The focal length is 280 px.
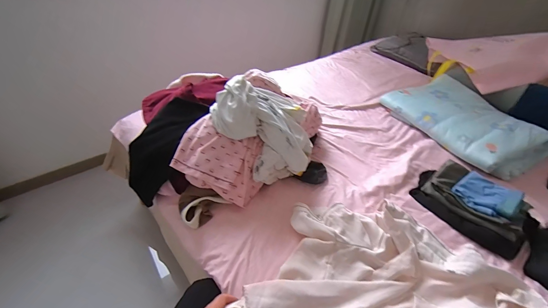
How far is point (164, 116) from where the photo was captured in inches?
30.78

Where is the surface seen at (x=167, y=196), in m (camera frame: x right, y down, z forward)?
(-0.300, 0.120, 0.782)

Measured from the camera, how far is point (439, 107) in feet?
3.535

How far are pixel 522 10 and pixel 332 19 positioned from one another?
3.517 ft

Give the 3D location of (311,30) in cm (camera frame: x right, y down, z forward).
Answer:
(28.1, -91.5, 204.5)

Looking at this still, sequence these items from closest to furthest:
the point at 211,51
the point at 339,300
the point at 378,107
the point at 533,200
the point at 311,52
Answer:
the point at 339,300, the point at 533,200, the point at 378,107, the point at 211,51, the point at 311,52

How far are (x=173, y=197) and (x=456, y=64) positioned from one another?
129.6 centimetres

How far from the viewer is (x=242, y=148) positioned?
0.731m

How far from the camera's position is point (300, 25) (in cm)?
199.4

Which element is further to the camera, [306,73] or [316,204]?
[306,73]

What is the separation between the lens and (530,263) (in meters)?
0.682

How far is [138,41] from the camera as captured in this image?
143.6 cm

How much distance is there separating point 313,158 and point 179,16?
3.796ft

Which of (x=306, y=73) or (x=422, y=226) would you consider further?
(x=306, y=73)

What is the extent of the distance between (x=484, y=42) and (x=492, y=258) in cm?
112.7

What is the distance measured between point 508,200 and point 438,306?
1.227 ft

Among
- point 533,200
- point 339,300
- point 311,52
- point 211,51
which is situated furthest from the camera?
point 311,52

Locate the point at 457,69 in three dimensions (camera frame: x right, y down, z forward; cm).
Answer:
(81.1, -37.4, 122.5)

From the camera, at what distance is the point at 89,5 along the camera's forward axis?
1143mm

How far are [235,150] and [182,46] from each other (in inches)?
47.24

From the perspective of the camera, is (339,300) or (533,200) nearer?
(339,300)

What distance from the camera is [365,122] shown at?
1.109 m

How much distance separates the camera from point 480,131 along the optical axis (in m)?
0.953
